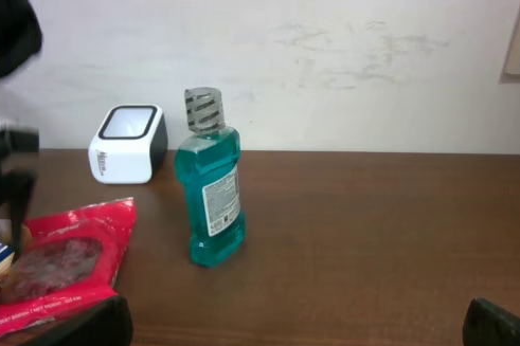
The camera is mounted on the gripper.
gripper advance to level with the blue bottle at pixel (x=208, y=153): 21.4 cm
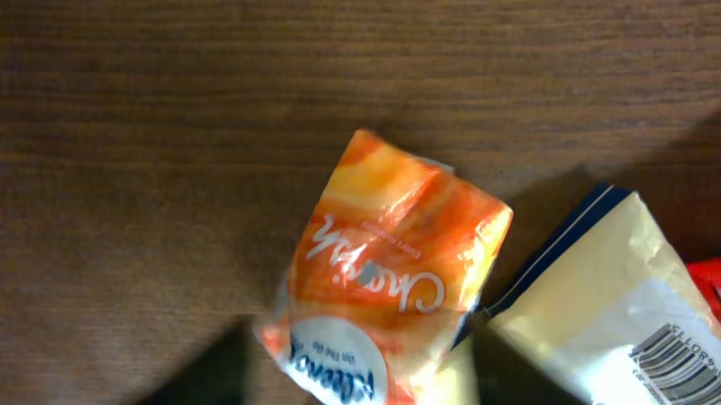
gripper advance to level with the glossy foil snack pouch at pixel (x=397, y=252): 0.8 cm
